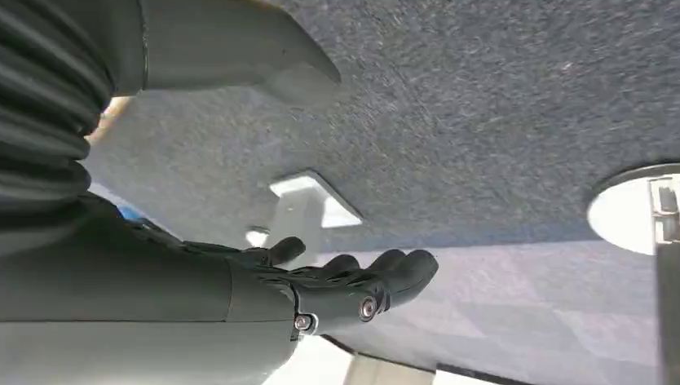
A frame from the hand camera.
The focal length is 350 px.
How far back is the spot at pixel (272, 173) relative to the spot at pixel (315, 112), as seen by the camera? 33.6 centimeters.
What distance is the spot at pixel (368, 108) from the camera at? 87.9 centimeters.
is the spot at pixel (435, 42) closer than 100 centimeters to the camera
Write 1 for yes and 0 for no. 1
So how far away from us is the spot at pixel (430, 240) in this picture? 125.6 centimeters.
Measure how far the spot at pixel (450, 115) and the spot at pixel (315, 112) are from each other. 35.8 centimeters.
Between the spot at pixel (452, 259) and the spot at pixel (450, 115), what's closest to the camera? The spot at pixel (450, 115).
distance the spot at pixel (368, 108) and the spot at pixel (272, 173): 54.2 centimeters.
